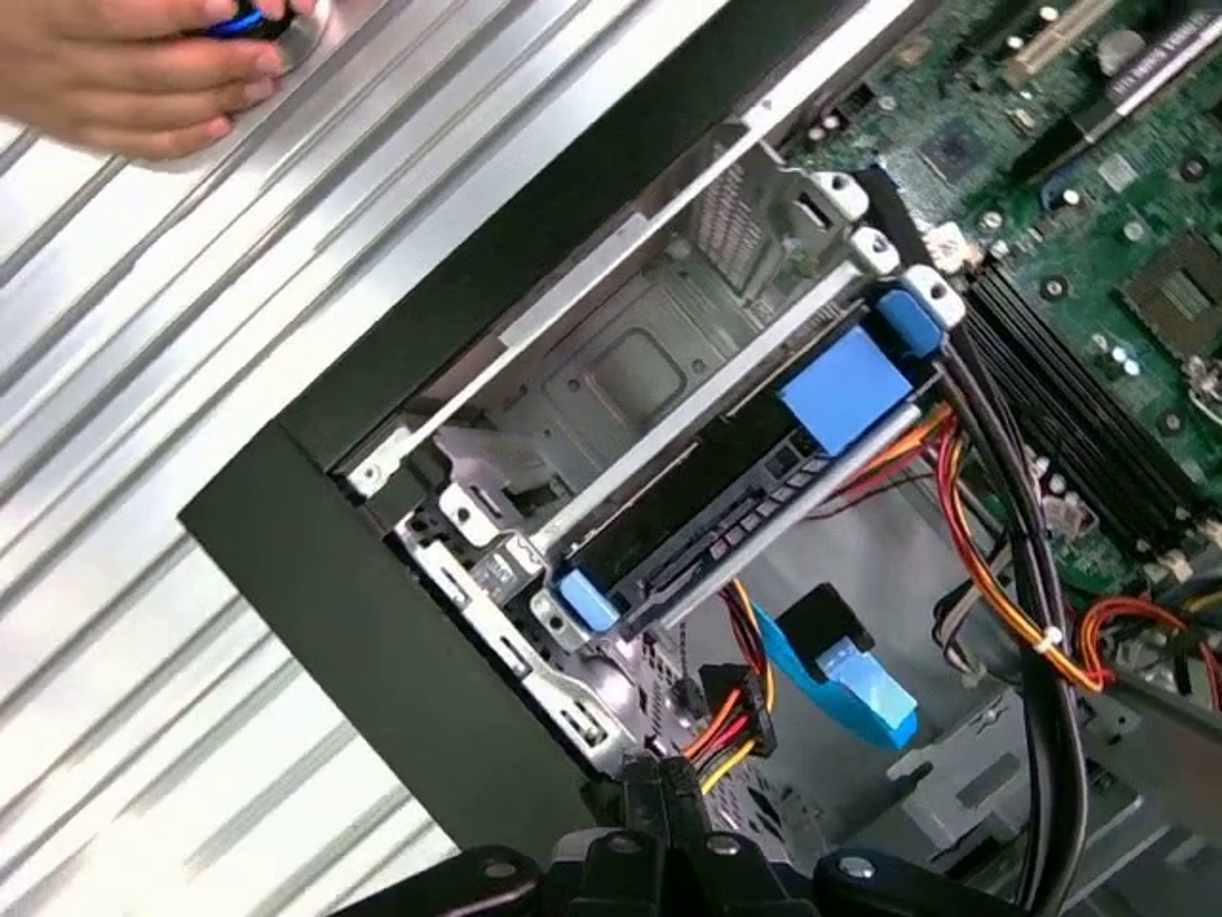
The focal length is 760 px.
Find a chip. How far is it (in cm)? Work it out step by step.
Location: (957, 151)
Edge pixels: (935, 171), (974, 132)
Span in the image = √((974 - 935)² + (171 - 132)²) = 55 px
True span ≈ 2.3 cm
Distance from the camera = focal length · true span / span in the image = 760 · 2.3 / 55 = 31.8 cm
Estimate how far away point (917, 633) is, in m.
0.340
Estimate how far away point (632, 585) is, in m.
0.194
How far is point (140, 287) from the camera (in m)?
0.357
